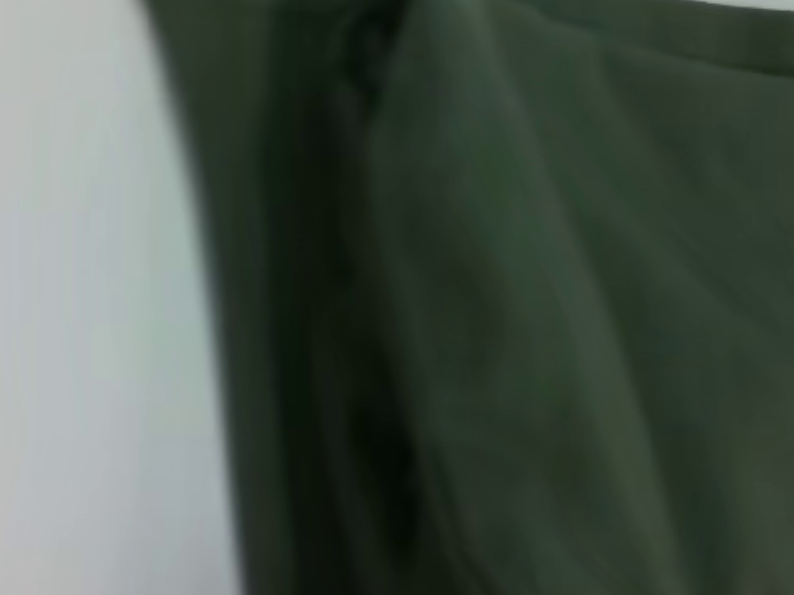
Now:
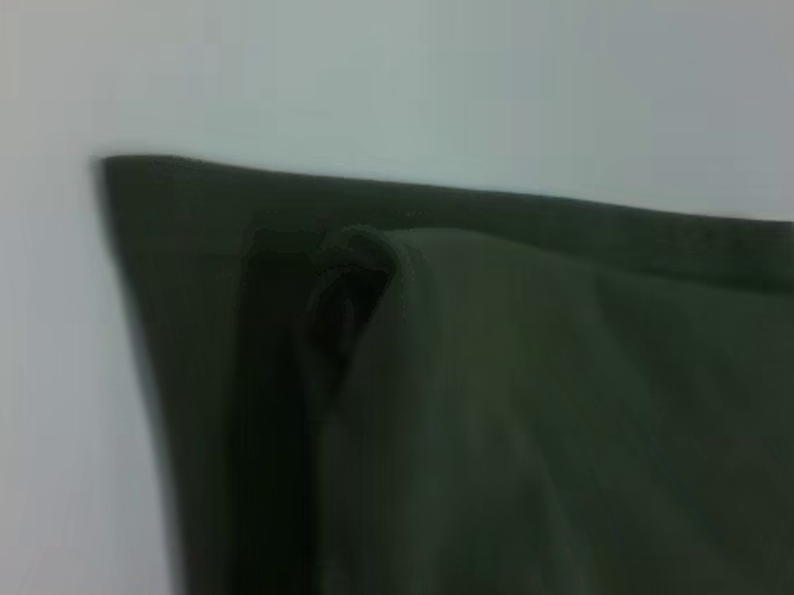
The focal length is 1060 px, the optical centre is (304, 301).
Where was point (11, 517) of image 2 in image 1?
[64, 221]
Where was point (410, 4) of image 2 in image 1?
out of view
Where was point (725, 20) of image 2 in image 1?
out of view
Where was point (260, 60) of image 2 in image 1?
out of view
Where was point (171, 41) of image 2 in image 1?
out of view
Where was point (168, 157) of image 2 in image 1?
out of view
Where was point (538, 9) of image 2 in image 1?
out of view
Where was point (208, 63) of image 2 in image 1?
out of view
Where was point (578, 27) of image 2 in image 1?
out of view
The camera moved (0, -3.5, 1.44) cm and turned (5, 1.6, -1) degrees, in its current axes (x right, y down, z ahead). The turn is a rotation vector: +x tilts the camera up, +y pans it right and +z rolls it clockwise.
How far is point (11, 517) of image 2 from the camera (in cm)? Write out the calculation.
In image 1: (64, 221)
Lens distortion: small
With the camera's turn undone = (64, 221) rotated by (-5, -1.6, 1) degrees = (34, 309)
Disparity in y = 309 - 517 = -208 px
Pixels from centre = 309 - 301 = 8 px
Depth = (focal length · move down - pixels from centre · move ahead) / disparity = (1060 · (-3.5) - 8 · 1.44) / (-208) = (-3710 - 11.52) / (-208) = -3721.52 / (-208) = 17.9 cm
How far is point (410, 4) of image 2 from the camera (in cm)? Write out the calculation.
In image 1: out of view, so can't triangulate
Estimated depth ≈ 27.0 cm
